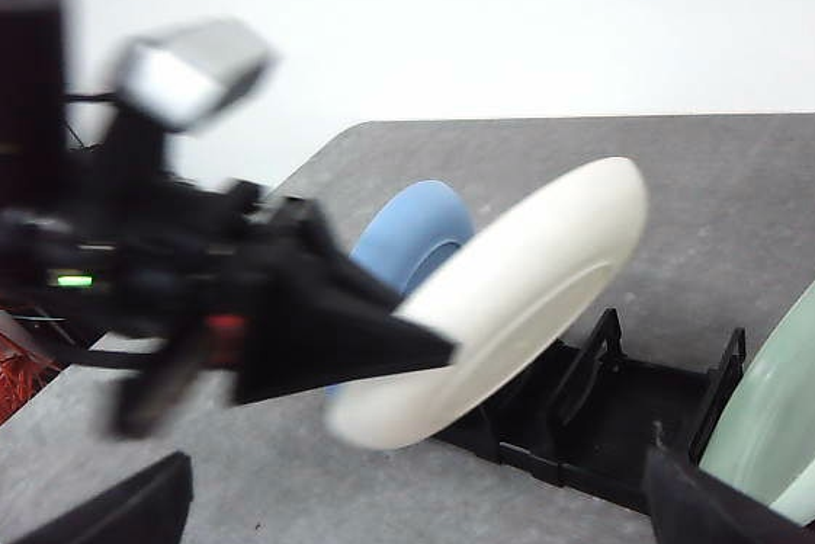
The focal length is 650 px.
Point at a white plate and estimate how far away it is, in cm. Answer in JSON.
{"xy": [515, 287], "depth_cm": 26.4}
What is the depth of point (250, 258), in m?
0.249
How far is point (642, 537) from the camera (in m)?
0.421
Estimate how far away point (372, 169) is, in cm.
97.0
